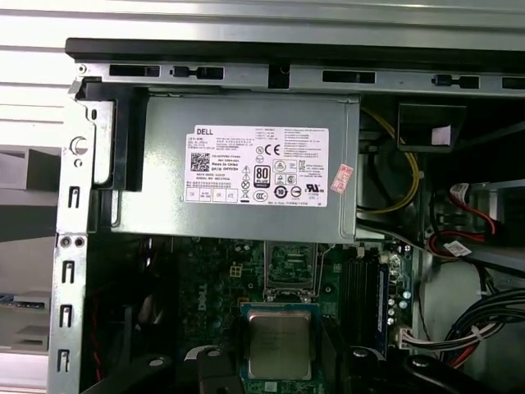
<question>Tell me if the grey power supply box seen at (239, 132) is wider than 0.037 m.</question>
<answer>yes</answer>
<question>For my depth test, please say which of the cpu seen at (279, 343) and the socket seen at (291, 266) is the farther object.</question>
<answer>socket</answer>
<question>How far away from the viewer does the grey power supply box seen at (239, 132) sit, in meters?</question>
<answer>0.177</answer>
